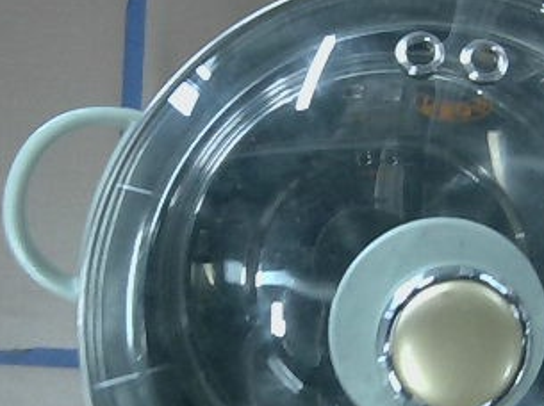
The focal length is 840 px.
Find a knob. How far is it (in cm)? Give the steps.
Pixel: (457, 344)
Endpoints: (411, 299), (505, 393)
Size in the image = sqrt((505 - 411)^2 + (393 - 299)^2) = 133 px
Actual size: about 3.8 cm
Distance = focal length * actual size / size in the image = 840 * 3.8 / 133 = 24.0 cm
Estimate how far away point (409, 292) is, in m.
0.240
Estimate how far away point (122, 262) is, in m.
0.297
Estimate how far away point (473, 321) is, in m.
0.237
